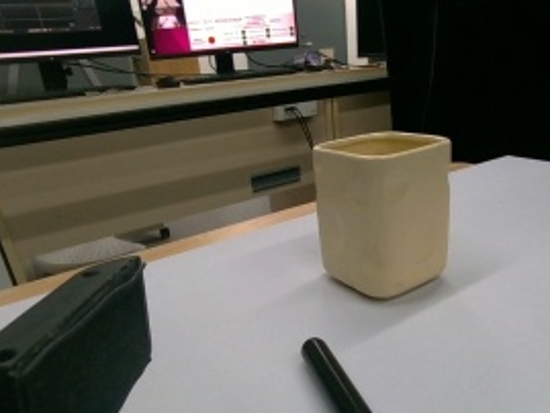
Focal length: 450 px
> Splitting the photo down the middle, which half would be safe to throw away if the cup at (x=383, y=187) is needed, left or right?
left
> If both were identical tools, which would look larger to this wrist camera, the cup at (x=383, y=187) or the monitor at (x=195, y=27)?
the cup
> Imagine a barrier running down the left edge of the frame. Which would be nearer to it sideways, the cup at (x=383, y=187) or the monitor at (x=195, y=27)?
the monitor
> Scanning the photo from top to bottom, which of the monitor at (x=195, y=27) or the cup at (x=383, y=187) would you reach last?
the cup
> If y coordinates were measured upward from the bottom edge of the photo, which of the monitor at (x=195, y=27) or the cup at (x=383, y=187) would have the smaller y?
the cup
